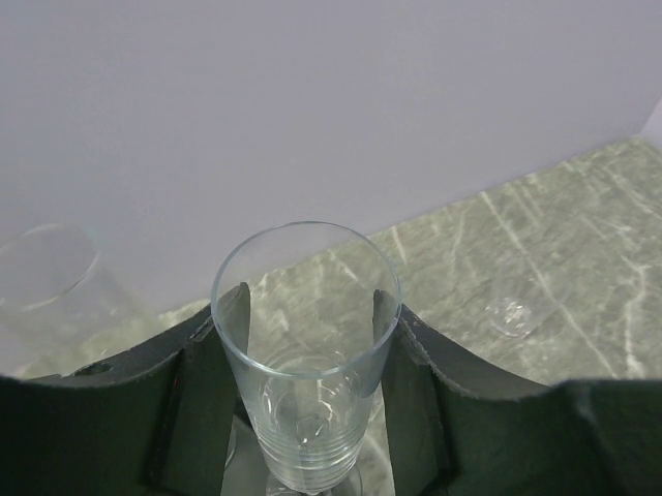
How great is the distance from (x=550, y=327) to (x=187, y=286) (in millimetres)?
384

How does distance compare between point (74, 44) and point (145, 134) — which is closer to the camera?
point (74, 44)

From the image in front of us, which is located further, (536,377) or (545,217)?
(545,217)

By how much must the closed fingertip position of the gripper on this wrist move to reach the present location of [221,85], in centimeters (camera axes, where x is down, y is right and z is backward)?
(-14.2, -7.5, -15.4)

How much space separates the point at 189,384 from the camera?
8.2 cm

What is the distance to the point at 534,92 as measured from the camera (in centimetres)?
48.2

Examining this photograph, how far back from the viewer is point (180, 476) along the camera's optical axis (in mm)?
79

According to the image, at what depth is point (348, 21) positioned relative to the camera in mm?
315

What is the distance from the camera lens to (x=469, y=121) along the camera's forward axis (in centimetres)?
46.1

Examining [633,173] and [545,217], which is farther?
[633,173]

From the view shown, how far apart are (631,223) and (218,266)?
1.723ft

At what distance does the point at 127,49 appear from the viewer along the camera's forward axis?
0.849 ft

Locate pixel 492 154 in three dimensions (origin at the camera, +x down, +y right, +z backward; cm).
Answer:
(-12.5, 21.3, -52.6)

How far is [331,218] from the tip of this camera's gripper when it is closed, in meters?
0.317

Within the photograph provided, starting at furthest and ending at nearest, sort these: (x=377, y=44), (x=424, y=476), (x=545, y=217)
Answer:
(x=545, y=217), (x=377, y=44), (x=424, y=476)

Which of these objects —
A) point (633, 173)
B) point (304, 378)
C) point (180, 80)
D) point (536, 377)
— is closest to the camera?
point (304, 378)

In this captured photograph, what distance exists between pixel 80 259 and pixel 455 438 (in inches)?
14.73

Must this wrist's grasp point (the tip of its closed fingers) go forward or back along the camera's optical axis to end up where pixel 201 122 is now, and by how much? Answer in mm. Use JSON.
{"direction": "forward", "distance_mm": 166}

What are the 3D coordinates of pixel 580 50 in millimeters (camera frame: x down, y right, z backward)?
(-235, 294, -469)

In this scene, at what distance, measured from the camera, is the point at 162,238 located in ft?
1.217

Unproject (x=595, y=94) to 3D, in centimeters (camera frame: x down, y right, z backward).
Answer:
(-21.3, 36.1, -54.5)

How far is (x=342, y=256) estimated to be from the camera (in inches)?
5.91

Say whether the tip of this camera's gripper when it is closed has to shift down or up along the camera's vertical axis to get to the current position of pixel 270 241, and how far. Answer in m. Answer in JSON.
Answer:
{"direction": "up", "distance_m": 0.021}

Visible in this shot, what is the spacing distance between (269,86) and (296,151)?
0.230 feet

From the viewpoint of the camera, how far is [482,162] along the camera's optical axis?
0.527m

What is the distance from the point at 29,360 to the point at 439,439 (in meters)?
0.461

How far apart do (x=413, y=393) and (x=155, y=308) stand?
0.400m
